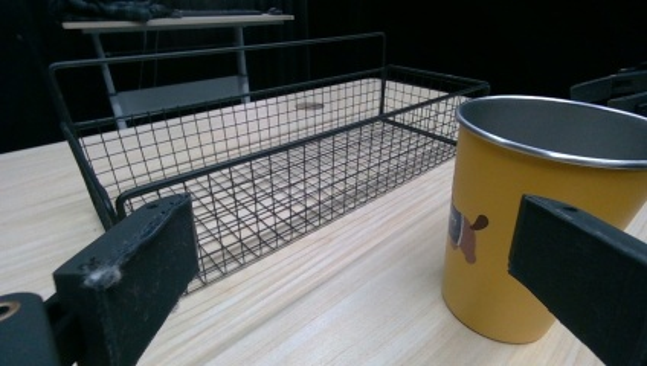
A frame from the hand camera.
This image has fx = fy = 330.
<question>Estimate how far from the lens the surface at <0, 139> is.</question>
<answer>~1373 mm.</answer>
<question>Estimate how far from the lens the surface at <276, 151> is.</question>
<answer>~200 mm.</answer>
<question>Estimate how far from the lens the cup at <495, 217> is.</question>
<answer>~141 mm.</answer>
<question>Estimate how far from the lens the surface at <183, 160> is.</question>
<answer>~371 mm.</answer>
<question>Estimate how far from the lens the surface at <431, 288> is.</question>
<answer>~207 mm.</answer>
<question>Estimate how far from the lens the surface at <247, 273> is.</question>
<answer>~219 mm.</answer>
